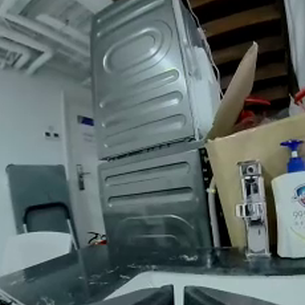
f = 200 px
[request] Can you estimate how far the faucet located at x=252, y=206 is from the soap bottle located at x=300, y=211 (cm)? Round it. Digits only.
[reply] 8
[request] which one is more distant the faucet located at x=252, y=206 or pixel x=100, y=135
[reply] pixel x=100, y=135
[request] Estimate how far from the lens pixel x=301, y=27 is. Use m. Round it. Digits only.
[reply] 1.39
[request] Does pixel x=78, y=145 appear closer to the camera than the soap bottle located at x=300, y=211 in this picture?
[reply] No
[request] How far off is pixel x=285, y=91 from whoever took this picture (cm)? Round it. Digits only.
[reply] 197
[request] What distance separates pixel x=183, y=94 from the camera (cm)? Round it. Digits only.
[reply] 76
